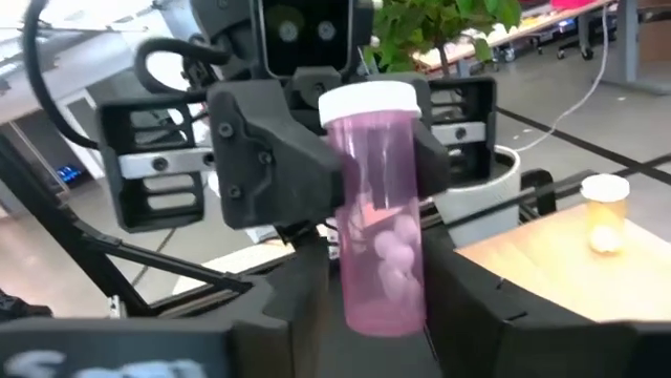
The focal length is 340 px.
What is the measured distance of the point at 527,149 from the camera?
2.406 metres

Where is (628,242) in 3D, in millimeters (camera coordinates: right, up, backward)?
(238, -42, -274)

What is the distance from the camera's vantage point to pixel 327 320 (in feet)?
1.729

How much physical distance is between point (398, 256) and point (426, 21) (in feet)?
1.216

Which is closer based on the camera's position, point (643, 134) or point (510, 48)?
point (643, 134)

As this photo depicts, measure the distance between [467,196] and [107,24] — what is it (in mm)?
5395

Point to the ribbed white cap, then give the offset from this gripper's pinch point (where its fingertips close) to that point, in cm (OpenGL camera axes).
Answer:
(368, 101), offset (-0.3, 4.1, 2.2)

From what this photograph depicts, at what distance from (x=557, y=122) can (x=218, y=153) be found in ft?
9.904

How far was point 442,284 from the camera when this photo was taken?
8.1cm

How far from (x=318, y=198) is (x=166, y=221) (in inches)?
3.80

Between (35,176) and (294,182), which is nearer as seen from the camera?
(294,182)

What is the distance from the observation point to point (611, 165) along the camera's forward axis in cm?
192.0

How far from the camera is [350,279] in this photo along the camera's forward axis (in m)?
0.092

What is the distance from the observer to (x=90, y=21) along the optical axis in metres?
4.243

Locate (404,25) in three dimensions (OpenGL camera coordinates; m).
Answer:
(0.077, 0.189, -0.386)

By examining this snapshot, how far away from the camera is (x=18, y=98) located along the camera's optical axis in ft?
14.581

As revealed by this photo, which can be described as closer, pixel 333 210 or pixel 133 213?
pixel 333 210

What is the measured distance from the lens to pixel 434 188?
0.310 feet
